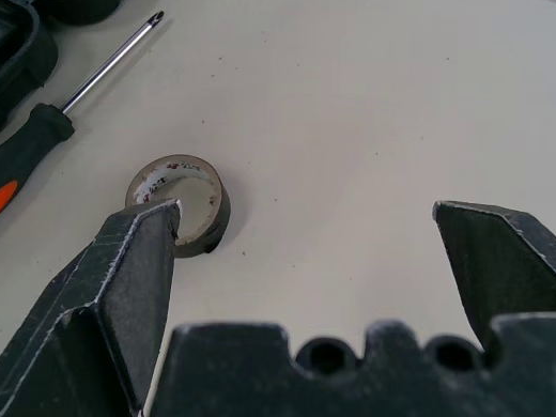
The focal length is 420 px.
**I'd like the distance from the camera to the spot at (245, 67). Report lengths in mm. Tell me briefly.**
262 mm from the camera.

**How far back from the lens is the spot at (539, 299) in mm? Tell me briefly.**
Its depth is about 66 mm.

**Find the real distance, not the image one, between the spot at (245, 67) and the spot at (271, 13). Report lengths in mm. Tell me briefly.**
~48 mm

**Camera distance of the spot at (268, 194) in mm? Tell me briefly.**
It's 224 mm away.

**What's the depth of the spot at (209, 195) in this frame in mm? Tell me briefly.**
Estimated at 224 mm.

**Give the depth of the spot at (98, 416) relative to the camera. Report lengths in mm. Tell me briefly.**
Around 64 mm.

**If you measured straight from the spot at (98, 416) to the spot at (230, 236) with a ruler, what would you get in mm? Tell me briefly.**
Best guess: 154 mm.

